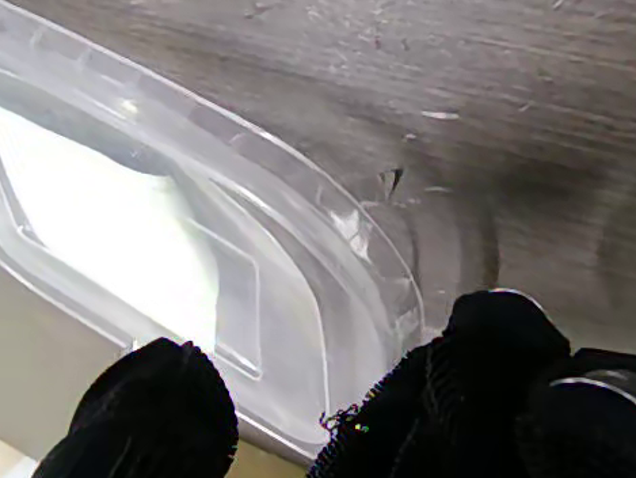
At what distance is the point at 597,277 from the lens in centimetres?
12.6

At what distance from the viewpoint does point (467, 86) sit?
0.11 metres

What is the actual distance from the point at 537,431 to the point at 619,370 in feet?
0.05

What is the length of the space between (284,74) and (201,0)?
0.02 meters

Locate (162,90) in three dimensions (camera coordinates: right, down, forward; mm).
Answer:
(-32, -31, 156)

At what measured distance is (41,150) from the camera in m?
0.22

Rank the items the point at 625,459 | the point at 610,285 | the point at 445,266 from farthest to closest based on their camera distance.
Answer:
the point at 445,266 → the point at 610,285 → the point at 625,459

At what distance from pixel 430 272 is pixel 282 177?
3.7 cm

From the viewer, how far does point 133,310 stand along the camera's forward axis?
26.3cm

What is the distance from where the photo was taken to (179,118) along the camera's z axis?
0.16 m

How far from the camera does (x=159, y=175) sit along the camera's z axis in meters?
0.20

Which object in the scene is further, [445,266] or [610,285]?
[445,266]

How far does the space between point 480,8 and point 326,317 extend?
10.8 centimetres

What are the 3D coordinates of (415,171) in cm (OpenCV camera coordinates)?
(1.8, -1.2, 13.2)

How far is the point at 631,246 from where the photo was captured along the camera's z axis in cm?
11.7

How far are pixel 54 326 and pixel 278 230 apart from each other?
0.603 ft

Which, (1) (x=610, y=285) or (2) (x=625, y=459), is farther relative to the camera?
(1) (x=610, y=285)

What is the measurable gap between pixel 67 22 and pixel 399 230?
8.1 centimetres

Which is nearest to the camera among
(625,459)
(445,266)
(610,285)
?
(625,459)

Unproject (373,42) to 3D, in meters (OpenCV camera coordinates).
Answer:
(0.009, -0.030, 0.116)

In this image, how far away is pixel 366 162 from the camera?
0.450ft

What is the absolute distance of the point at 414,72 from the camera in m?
0.12
